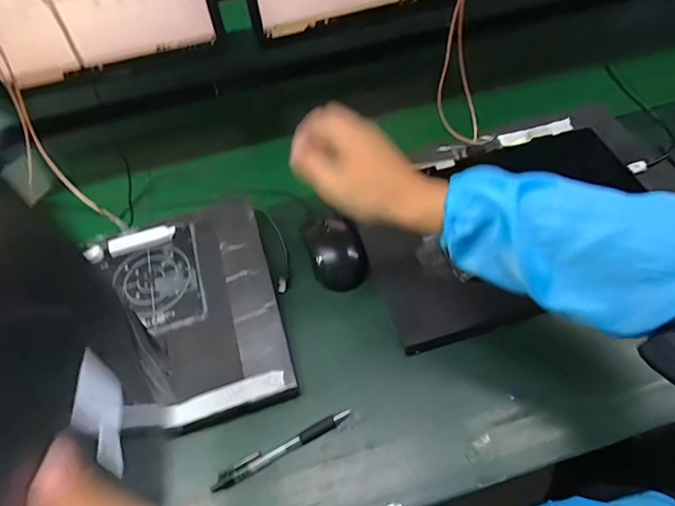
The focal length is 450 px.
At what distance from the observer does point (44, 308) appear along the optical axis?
49.3 centimetres

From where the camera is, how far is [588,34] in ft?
3.440

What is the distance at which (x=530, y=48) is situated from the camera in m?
1.256

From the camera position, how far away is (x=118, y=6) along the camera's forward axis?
25.88 inches

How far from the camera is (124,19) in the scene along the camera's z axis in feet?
2.210

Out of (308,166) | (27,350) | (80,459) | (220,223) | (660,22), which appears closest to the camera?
(80,459)

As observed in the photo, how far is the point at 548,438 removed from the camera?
0.425 m

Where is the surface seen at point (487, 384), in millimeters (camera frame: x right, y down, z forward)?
(154, 134, 465)

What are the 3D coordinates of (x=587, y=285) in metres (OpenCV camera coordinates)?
(0.195, 0.025, 0.355)

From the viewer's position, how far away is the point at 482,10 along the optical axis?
50.36 inches

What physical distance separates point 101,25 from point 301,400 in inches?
24.09

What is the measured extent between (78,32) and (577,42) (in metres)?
1.067

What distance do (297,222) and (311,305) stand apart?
0.376 feet

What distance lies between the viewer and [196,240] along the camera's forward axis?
54.4cm

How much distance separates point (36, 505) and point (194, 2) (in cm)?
68.9

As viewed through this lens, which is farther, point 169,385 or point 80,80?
point 80,80

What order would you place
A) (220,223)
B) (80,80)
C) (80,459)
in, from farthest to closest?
(80,80) > (220,223) > (80,459)

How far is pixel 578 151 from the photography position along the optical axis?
23.48 inches

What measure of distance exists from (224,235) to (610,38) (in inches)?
37.54

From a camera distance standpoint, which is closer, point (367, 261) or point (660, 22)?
point (367, 261)

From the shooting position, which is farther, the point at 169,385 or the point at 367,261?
the point at 367,261

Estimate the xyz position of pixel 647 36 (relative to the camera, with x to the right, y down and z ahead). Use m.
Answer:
(0.582, -0.406, 0.852)

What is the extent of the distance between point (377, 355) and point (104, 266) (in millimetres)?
332
